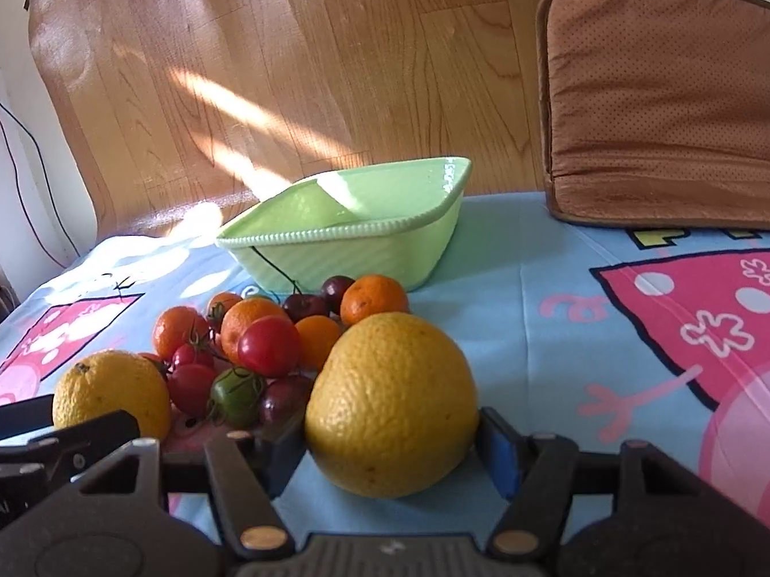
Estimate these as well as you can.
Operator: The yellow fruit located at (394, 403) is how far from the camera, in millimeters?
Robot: 111
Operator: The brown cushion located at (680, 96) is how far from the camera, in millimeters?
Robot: 321
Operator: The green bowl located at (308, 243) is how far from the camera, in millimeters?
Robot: 258
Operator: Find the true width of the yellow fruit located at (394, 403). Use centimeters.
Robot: 4.9
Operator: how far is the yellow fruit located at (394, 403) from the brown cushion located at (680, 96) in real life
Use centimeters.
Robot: 44.2
